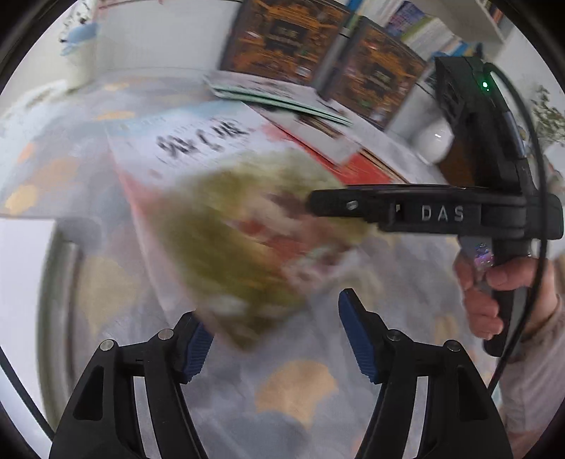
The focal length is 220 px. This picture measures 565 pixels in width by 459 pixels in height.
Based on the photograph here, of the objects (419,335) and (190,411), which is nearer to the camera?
(190,411)

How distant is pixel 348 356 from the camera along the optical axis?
0.434 ft

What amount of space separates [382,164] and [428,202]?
260 mm

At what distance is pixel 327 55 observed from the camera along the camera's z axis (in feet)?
1.042

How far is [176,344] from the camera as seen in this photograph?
0.219 feet

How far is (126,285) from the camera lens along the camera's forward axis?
0.106 meters

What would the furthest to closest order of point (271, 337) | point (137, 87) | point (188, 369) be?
point (137, 87) → point (271, 337) → point (188, 369)

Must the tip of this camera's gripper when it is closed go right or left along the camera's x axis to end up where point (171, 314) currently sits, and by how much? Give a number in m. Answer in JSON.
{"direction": "left", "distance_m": 0.063}

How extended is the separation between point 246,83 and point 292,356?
372 mm

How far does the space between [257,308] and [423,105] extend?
0.658 m

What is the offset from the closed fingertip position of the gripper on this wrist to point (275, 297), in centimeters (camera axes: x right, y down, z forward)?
(-0.3, 0.5, 0.5)

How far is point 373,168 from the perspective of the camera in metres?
0.277

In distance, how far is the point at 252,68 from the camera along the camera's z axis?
0.333 m

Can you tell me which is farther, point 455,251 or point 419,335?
point 455,251

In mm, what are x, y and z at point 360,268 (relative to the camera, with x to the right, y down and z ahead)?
(70, 28, 179)

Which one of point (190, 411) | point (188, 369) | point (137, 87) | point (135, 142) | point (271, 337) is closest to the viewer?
point (188, 369)

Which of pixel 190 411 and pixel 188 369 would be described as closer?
pixel 188 369

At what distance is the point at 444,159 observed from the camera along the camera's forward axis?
511 millimetres

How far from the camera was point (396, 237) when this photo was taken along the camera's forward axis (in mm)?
224

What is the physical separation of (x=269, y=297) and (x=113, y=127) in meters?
0.241

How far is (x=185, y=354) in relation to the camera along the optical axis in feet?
0.210

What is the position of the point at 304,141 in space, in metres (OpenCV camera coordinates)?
(0.029, -0.109, 0.234)

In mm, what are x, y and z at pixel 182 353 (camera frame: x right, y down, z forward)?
(-35, 42, 64)

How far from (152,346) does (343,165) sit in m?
0.251

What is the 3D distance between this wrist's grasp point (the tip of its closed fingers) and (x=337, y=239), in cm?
7.8

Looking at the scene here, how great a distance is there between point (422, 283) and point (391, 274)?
55 mm

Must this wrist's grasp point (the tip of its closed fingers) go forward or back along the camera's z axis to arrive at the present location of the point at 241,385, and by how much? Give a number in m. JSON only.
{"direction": "back", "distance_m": 0.029}
